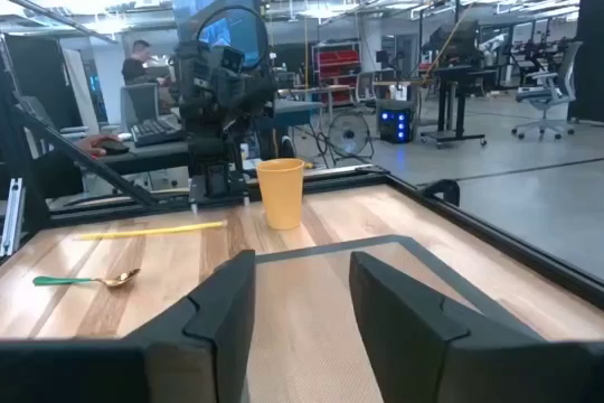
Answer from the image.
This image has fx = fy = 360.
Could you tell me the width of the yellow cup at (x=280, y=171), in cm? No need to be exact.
Around 6 cm across.
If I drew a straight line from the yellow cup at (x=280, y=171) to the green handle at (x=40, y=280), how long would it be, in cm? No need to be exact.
Roughly 38 cm in a straight line.
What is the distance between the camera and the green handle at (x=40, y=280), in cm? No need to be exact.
About 50 cm from the camera.
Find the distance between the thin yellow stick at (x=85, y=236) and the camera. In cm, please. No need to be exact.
I'd say 64 cm.
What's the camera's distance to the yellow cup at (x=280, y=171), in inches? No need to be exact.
22 in from the camera.
